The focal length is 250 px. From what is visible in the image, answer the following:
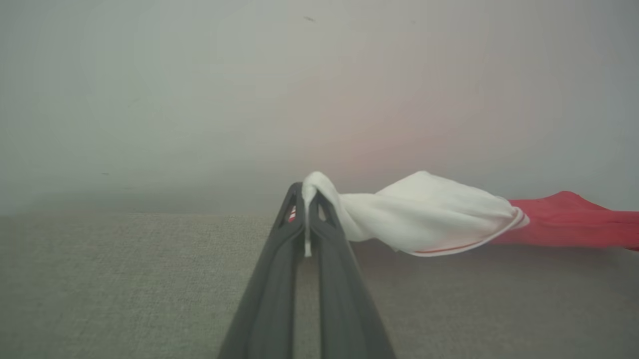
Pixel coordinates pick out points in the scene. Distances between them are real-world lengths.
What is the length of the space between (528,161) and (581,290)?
0.784 ft

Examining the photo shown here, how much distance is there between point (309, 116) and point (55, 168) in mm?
413

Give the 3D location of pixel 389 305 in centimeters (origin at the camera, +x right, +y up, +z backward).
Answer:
(5.7, -10.8, -19.5)

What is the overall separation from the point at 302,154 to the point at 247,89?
0.120 metres

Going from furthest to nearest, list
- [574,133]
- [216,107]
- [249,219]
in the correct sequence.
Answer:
[574,133], [216,107], [249,219]

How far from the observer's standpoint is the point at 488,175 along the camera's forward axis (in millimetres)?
421

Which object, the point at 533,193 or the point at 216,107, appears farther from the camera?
the point at 533,193

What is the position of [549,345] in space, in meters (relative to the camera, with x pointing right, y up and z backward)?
(0.186, -0.140, -0.183)

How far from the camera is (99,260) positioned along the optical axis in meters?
0.192

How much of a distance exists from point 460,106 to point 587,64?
17.9 cm

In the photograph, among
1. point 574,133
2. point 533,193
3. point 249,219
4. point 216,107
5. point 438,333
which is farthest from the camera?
point 533,193

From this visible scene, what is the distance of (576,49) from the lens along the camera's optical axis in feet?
0.983

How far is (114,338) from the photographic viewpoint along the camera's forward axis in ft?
0.485

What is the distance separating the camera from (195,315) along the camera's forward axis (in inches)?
6.63

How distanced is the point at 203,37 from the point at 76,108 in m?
0.209

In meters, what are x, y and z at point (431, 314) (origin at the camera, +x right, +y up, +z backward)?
(0.091, -0.115, -0.193)

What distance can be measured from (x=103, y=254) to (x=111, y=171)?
246mm

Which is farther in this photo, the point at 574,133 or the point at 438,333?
the point at 574,133

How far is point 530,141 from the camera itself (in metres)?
0.384

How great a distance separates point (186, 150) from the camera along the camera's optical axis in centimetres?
36.3

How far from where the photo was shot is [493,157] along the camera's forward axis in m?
0.398

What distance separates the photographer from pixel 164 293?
0.582ft

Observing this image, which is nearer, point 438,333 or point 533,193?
point 438,333
